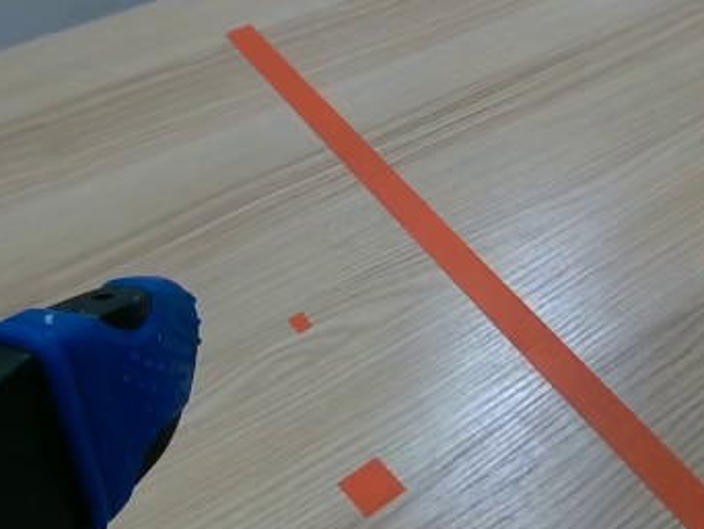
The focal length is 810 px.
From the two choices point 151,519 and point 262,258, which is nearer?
point 151,519

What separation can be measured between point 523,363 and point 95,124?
287 mm

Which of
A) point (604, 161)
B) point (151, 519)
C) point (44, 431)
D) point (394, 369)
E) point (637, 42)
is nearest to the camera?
point (44, 431)

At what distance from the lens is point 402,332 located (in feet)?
1.231

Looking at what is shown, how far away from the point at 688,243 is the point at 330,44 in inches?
10.35

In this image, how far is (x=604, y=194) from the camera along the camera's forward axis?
42.6 centimetres

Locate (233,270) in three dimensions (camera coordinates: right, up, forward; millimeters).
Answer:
(-56, -3, 407)

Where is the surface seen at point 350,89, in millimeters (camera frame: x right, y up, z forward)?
(1, 106, 498)

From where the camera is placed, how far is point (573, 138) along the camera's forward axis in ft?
1.500

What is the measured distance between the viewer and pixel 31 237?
1.412ft

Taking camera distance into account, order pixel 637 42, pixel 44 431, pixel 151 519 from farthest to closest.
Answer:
pixel 637 42, pixel 151 519, pixel 44 431

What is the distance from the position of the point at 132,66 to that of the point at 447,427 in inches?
12.52

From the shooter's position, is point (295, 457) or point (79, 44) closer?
point (295, 457)

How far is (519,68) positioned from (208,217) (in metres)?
0.216

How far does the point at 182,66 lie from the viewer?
52.2 cm

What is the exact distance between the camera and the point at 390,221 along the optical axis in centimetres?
42.3

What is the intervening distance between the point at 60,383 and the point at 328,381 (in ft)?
0.897

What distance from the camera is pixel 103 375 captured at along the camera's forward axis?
0.097m

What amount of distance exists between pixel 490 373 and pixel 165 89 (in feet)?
0.905

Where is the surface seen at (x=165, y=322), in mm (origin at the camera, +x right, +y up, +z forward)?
(-23, -7, 108)

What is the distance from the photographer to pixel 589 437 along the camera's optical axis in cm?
33.1

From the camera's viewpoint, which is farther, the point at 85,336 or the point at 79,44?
the point at 79,44

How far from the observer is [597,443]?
329mm
